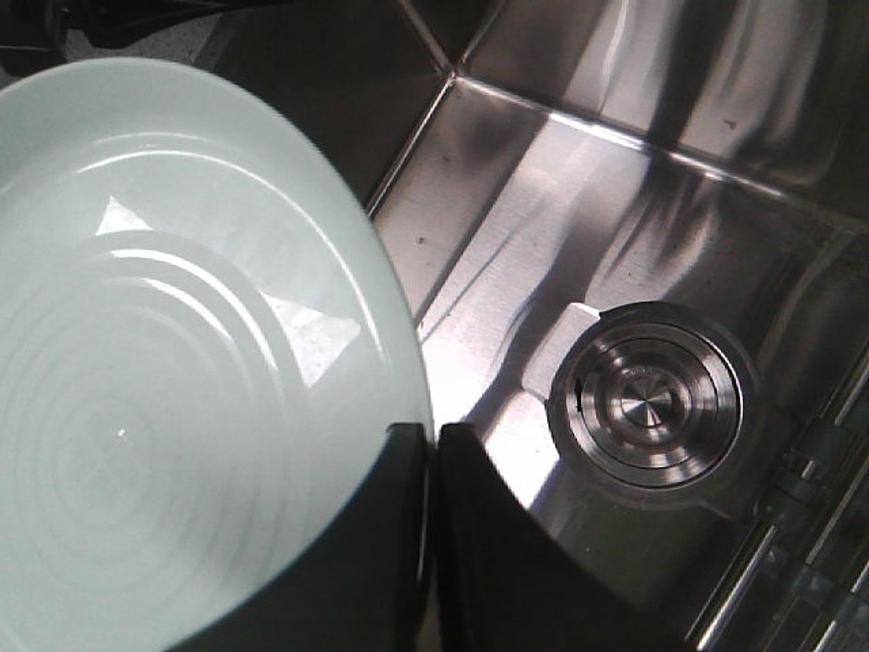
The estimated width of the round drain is 11.2 cm.
